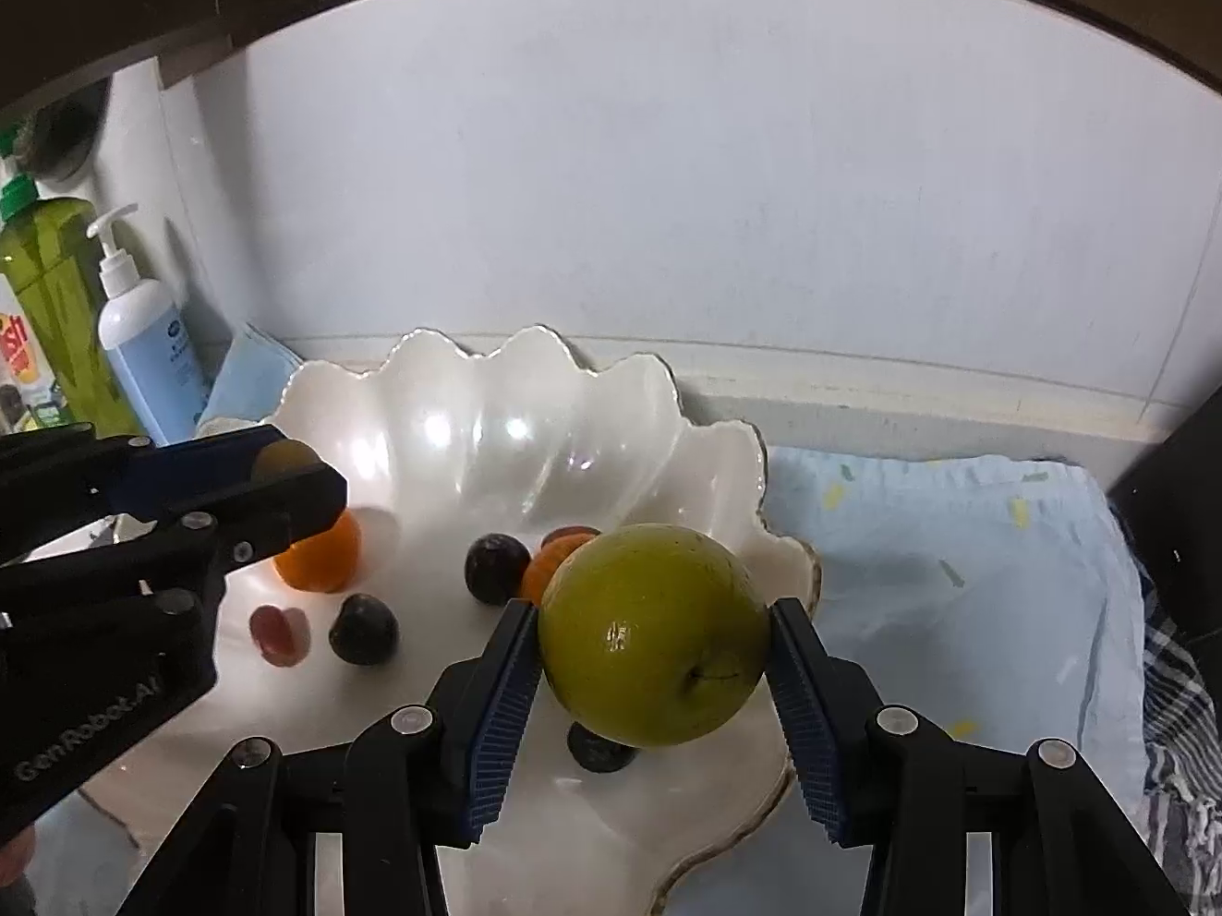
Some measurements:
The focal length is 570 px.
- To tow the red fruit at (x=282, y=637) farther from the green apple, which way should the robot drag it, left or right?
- Left.
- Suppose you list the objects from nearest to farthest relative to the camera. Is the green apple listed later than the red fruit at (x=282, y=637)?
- No.
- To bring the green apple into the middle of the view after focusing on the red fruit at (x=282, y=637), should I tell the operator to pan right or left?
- Right.
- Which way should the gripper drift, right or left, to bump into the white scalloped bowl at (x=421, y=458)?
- Left.
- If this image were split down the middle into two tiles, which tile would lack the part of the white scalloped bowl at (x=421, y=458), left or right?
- Right.
